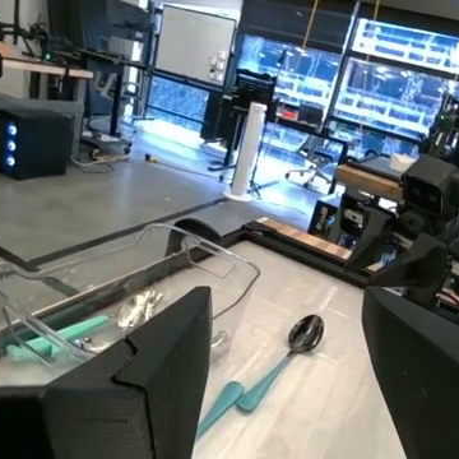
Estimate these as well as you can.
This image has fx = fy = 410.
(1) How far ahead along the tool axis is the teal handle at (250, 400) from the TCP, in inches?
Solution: 10.0in
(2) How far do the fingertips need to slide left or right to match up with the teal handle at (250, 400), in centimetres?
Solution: left: 1.1cm
